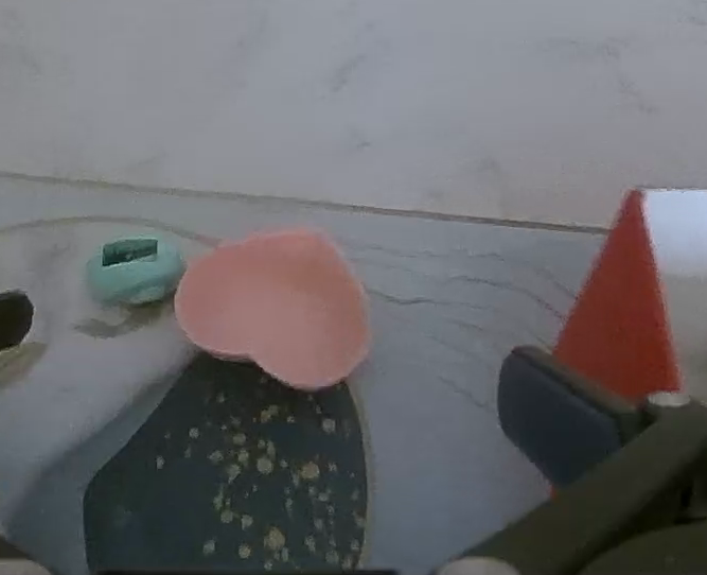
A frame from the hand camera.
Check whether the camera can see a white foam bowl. No.
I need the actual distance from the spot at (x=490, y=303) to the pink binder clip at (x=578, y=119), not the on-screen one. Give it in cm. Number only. Not visible.
